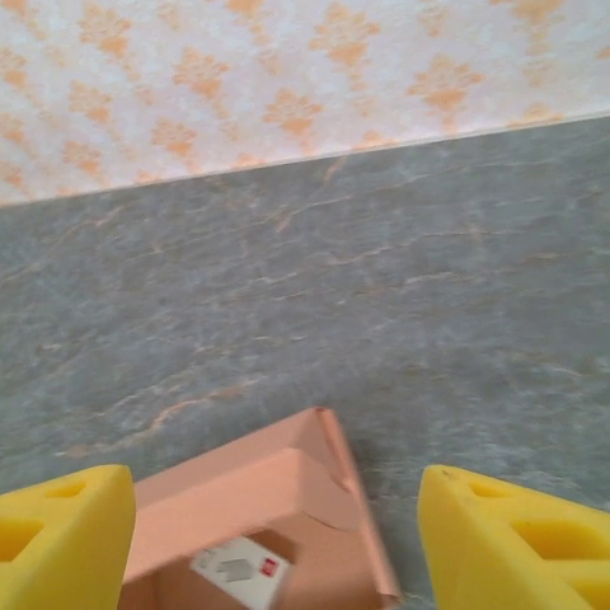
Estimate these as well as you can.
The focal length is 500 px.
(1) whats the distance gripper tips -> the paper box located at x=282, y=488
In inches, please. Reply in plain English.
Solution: 3.4 inches in a straight line.
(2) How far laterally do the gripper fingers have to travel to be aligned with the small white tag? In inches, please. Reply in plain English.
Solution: 0.8 inches left, more or less.
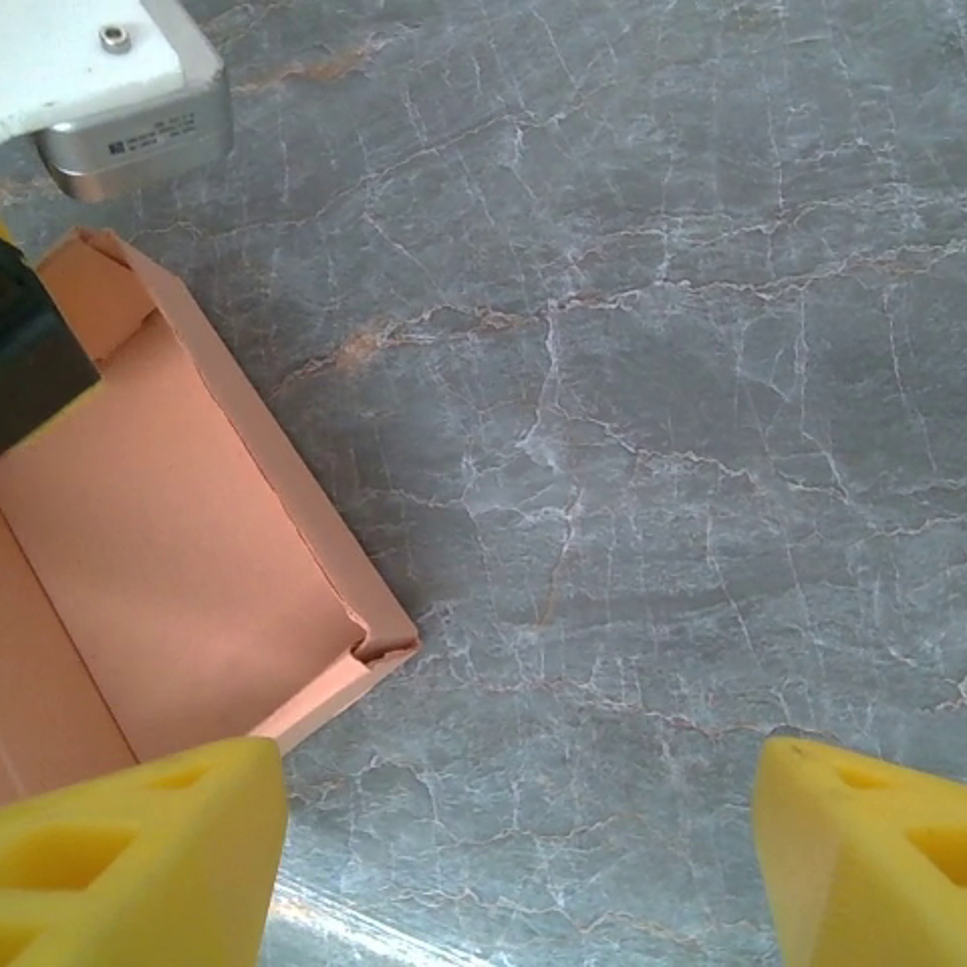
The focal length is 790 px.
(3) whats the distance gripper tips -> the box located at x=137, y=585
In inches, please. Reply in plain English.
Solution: 8.0 inches in a straight line.
